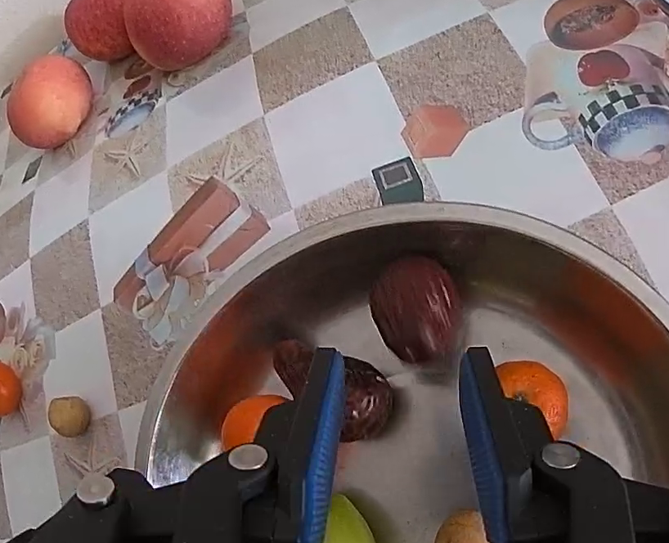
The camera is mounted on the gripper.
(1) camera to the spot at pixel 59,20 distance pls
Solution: 41.6 cm.
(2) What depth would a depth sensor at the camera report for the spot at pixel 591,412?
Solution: 17.3 cm.
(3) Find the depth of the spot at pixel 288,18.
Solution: 30.5 cm.
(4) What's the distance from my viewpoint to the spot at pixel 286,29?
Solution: 29.8 cm.
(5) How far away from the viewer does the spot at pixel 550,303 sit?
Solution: 18.4 cm.
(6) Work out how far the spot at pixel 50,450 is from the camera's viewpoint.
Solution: 27.0 cm.
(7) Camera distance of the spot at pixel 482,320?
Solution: 20.0 cm.
